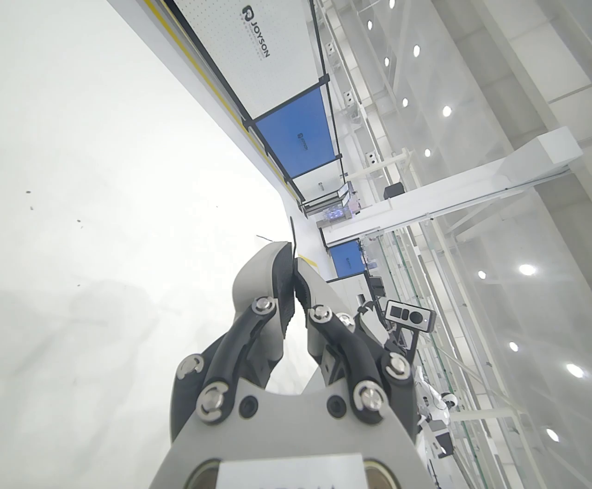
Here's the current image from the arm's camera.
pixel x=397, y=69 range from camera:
440.0 centimeters.
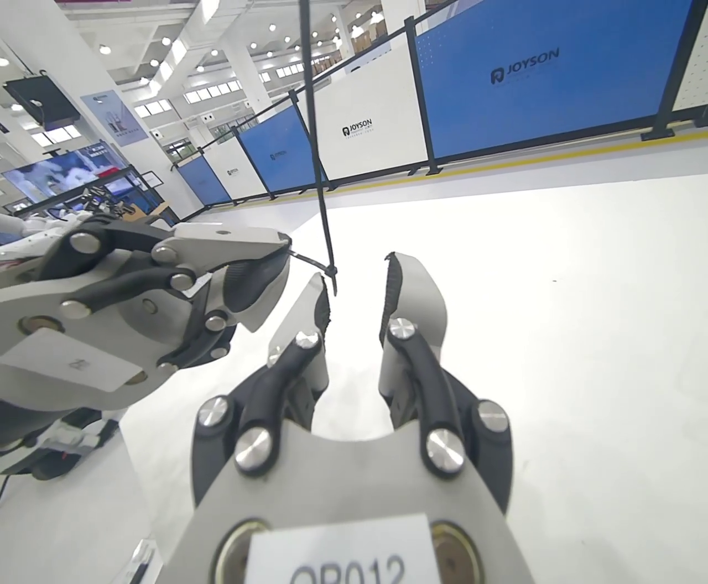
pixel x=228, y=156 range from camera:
380.0 centimeters.
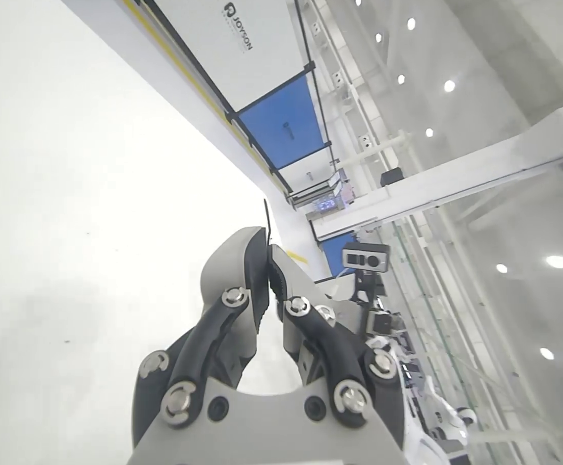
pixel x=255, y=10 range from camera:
178.3 centimeters.
